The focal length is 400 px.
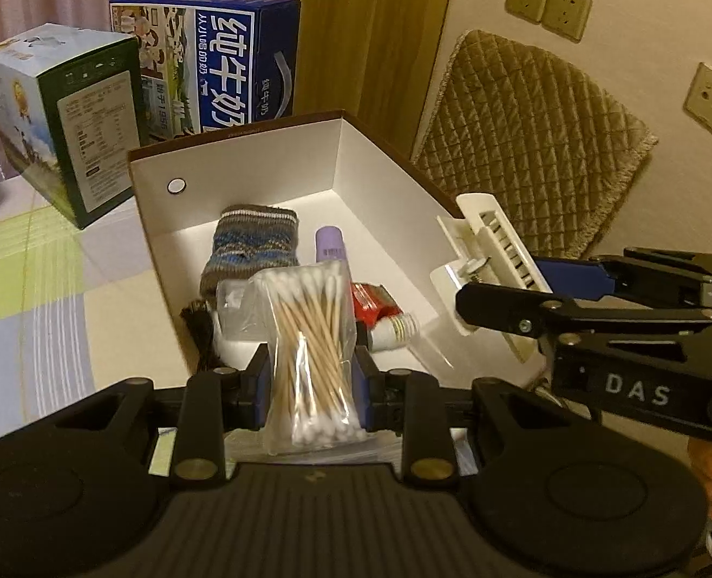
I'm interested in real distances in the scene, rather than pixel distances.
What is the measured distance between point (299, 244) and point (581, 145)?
1.593 ft

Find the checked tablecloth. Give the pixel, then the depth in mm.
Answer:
[0, 291], 316 mm

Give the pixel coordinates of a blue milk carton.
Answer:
[216, 58]

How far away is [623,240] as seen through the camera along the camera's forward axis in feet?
2.010

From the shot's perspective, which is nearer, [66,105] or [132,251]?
[66,105]

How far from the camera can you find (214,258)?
1.220 ft

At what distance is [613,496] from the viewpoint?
0.050 metres

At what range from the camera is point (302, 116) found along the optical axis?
1.306 feet

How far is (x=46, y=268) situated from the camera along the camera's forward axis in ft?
1.152

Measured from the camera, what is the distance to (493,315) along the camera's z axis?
0.537 ft

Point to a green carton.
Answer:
(65, 118)

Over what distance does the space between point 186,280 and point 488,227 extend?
0.987 ft

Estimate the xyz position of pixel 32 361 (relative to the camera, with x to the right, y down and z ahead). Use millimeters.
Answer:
(-298, 76, 284)

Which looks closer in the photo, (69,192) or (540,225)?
(69,192)

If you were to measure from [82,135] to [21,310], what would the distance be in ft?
0.649

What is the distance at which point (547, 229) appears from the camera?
0.655 metres

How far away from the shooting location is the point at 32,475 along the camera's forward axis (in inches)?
1.80

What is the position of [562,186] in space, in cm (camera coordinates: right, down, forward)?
(35.6, -16.5, 60.8)

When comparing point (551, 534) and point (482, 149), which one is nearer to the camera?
point (551, 534)

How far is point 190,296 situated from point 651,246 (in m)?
0.714

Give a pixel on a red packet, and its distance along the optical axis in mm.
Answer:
(371,299), 359 mm

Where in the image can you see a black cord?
(201, 328)

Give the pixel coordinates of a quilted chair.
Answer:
[531,151]
